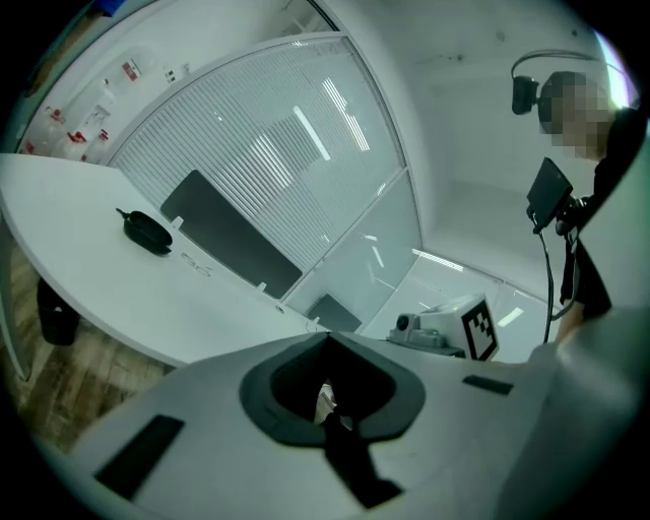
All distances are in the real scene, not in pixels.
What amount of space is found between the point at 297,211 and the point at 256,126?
48.4cm

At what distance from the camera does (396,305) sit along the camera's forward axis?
1.76 m

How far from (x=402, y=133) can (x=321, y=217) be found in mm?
1117

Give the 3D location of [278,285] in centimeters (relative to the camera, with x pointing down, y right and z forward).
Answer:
(15.5, -26.1, 87.4)

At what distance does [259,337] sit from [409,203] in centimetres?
170.8

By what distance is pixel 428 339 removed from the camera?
4.24 inches

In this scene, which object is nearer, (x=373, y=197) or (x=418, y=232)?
(x=373, y=197)

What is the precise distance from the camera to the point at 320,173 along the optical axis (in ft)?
2.70

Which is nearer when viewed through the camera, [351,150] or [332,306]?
[351,150]

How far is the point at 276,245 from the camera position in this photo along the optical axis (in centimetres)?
82.4

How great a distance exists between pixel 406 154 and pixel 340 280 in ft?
4.22

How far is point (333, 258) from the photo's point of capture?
3.531ft

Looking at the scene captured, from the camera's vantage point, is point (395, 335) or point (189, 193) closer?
point (395, 335)

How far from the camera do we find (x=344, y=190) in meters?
0.95

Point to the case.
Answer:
(147,231)

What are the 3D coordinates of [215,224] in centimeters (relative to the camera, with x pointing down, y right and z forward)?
(-15.1, -46.8, 58.1)

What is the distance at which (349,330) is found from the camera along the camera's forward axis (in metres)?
1.52

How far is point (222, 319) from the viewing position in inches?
14.64
